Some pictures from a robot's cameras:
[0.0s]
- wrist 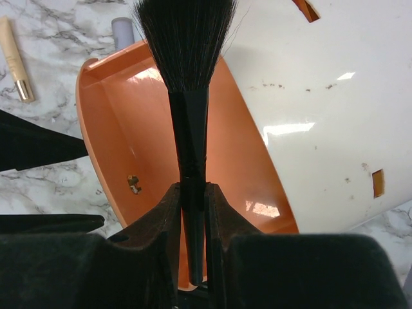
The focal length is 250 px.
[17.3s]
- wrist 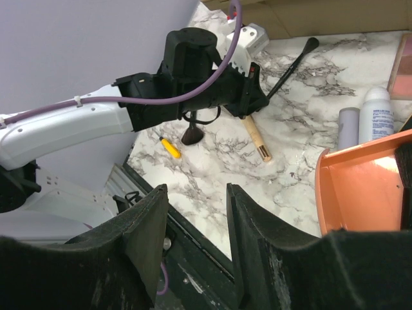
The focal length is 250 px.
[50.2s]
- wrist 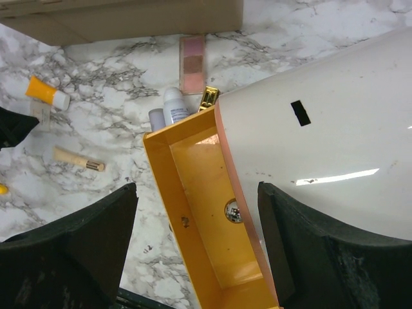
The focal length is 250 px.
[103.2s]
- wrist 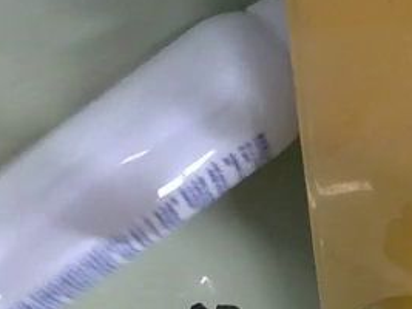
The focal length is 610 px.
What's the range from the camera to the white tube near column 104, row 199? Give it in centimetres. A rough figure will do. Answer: 16 cm
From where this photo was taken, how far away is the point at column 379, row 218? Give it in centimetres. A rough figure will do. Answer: 11 cm
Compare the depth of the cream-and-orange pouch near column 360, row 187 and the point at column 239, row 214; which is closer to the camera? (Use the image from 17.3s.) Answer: the point at column 239, row 214
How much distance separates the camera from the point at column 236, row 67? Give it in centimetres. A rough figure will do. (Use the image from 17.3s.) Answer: 43 cm
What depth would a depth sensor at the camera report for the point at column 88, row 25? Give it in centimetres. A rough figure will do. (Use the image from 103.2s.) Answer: 20 cm
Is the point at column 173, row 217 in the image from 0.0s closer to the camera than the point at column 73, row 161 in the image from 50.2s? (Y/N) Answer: Y
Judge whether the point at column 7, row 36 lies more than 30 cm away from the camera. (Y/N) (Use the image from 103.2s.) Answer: N
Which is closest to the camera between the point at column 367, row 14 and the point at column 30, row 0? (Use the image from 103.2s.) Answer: the point at column 367, row 14
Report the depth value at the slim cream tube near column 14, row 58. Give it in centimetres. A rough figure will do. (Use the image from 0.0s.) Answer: 37 cm
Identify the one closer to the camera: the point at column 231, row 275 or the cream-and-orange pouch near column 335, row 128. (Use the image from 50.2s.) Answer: the cream-and-orange pouch near column 335, row 128
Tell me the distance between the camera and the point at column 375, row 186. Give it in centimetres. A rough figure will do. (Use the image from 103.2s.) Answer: 11 cm
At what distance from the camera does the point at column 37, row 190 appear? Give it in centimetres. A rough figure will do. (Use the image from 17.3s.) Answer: 39 cm
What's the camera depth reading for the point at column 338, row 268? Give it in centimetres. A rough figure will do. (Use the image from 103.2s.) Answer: 13 cm
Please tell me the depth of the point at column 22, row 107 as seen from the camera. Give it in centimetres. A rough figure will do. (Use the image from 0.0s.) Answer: 39 cm
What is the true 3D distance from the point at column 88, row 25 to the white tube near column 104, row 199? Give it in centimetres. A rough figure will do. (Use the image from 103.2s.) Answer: 6 cm
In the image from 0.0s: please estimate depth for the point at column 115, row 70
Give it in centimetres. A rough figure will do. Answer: 20 cm
